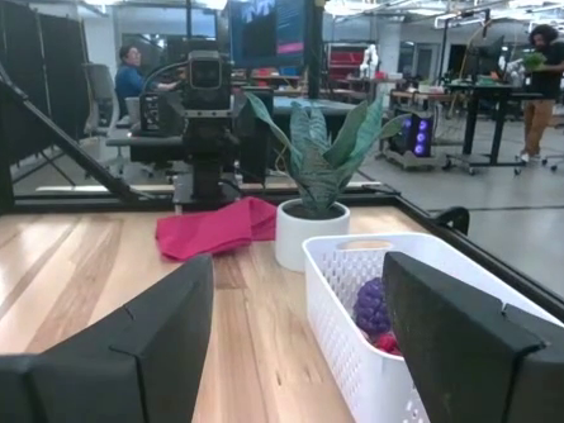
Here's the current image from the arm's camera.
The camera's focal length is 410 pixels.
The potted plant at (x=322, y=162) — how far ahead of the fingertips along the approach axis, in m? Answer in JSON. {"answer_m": 0.379}
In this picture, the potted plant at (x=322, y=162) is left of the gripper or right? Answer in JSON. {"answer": "right"}
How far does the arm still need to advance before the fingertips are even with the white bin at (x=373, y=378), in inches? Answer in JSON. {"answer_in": 4.3}
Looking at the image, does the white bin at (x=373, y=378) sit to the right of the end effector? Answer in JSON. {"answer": true}
